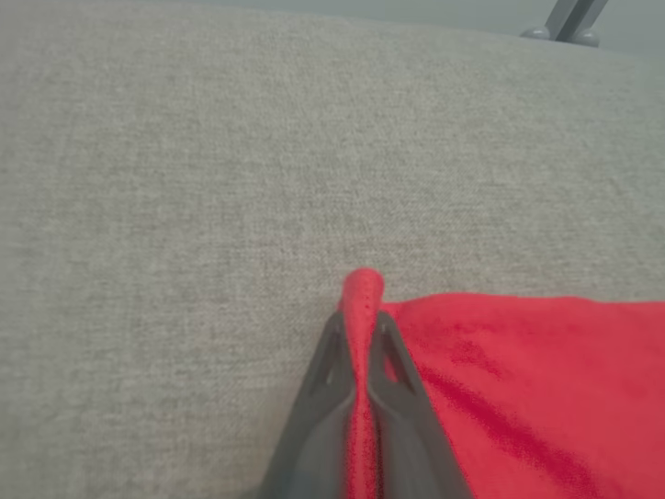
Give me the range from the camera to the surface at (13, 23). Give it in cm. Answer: I'd say 16.0 cm.
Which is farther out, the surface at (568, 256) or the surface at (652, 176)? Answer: Probably the surface at (652, 176).
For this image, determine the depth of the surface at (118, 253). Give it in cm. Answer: 10.9 cm, roughly.
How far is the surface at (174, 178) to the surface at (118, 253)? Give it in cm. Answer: Straight line: 2.7 cm.
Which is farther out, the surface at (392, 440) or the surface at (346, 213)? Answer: The more distant is the surface at (346, 213).
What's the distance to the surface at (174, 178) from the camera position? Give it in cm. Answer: Somewhere near 12.6 cm.
